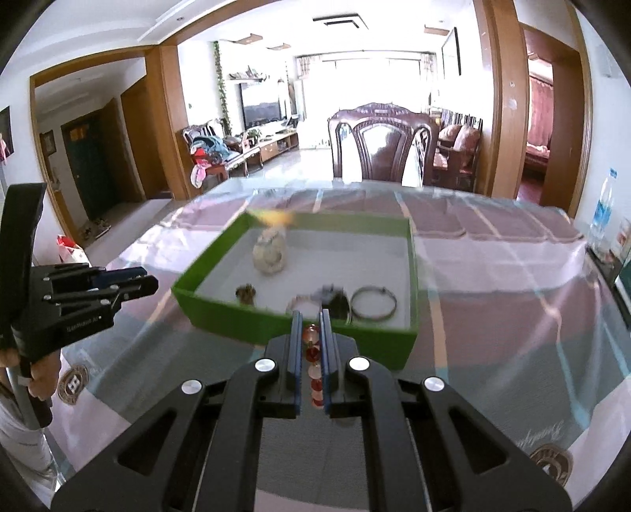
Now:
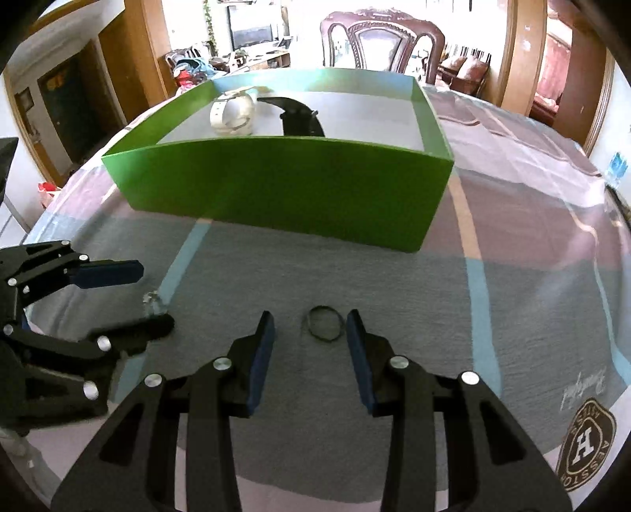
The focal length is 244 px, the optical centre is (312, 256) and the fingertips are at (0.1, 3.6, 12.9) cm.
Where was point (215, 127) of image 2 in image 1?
[256, 262]
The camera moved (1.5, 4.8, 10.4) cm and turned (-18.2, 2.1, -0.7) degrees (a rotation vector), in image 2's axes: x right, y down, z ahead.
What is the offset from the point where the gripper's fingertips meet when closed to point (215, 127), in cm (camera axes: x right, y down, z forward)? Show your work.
Match in image 1: (256, 262)
Lens distortion: too large to triangulate
Estimated depth: about 23.5 cm
Right of the camera: about -11.0 cm
Down from the camera: about -14.8 cm
Offset = (right, down, depth) - fingertips = (-11.0, -14.8, 23.5) - (0.1, 3.6, 12.9) = (-11.1, -18.4, 10.6) cm
Between the fingers? no
